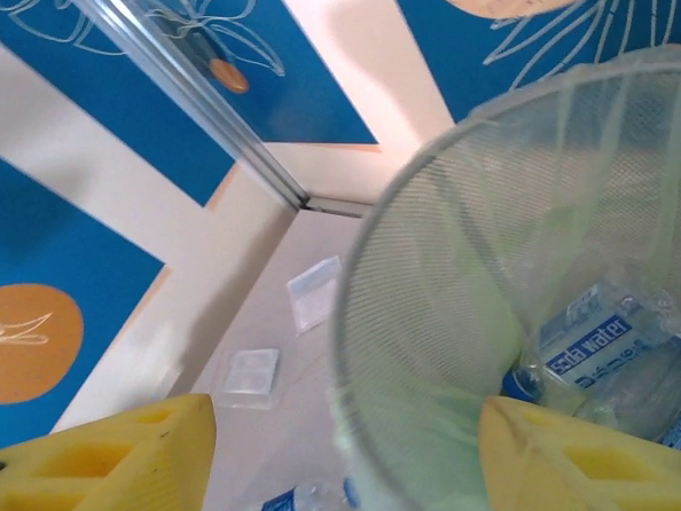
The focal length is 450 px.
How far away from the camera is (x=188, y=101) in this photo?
66.7 centimetres

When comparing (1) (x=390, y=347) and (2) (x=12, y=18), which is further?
(2) (x=12, y=18)

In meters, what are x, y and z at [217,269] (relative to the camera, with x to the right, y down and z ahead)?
(-0.212, 0.024, 0.775)

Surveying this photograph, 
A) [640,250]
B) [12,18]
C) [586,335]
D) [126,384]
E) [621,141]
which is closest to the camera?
[621,141]

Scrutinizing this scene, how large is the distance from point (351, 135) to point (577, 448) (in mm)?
555

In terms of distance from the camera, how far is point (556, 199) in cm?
32.3

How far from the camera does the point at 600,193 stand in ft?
1.02

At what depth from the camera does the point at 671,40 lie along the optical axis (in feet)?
0.96

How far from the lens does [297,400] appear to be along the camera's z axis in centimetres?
59.1

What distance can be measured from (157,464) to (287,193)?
2.537 feet

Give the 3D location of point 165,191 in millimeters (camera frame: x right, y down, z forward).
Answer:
(-265, -97, 682)

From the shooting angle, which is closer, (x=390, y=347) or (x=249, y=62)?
(x=390, y=347)

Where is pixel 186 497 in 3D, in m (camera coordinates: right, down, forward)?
(-0.027, 0.043, 0.079)

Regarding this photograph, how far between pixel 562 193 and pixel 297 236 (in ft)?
1.68

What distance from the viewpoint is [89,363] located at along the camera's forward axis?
0.65 metres

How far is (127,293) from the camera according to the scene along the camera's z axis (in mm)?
670

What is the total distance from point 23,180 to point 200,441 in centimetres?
60.2

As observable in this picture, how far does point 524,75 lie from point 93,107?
526 mm

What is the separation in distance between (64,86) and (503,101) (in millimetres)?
542

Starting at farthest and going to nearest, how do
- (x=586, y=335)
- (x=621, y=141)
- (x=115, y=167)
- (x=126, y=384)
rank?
(x=126, y=384) → (x=115, y=167) → (x=586, y=335) → (x=621, y=141)

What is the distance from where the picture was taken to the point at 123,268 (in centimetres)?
65.7

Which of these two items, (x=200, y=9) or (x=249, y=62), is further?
(x=249, y=62)

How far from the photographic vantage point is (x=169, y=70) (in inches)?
24.72
